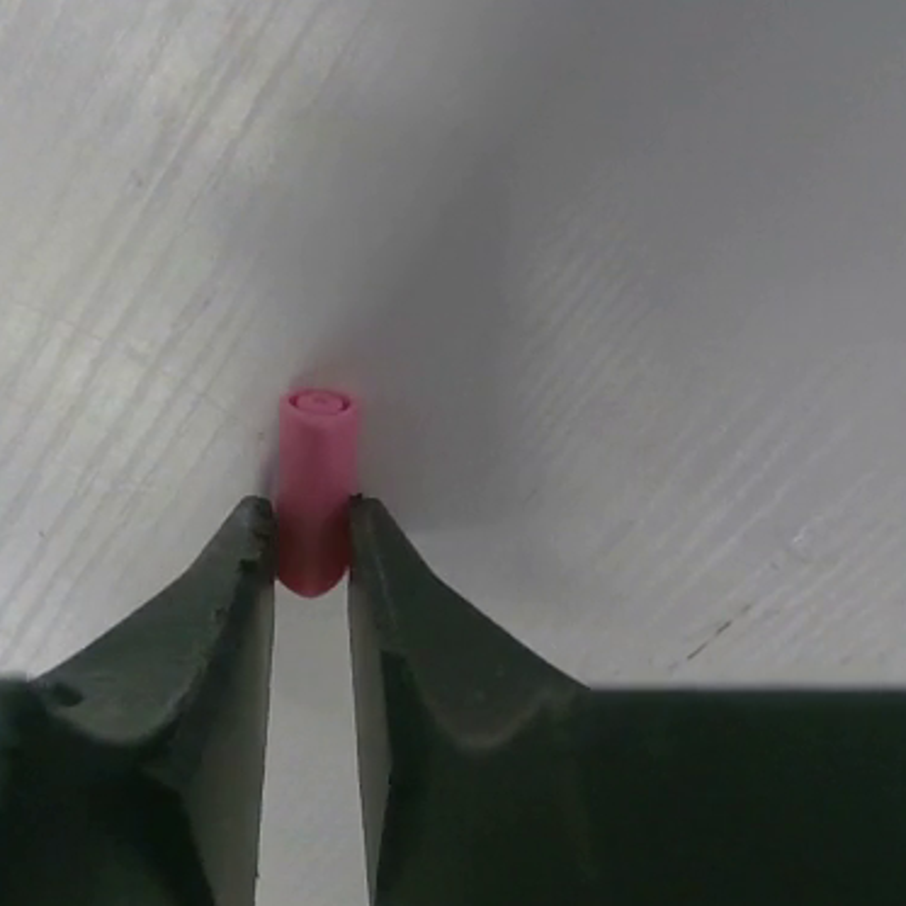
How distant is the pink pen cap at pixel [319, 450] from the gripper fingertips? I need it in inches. My estimate: 0.6 inches.
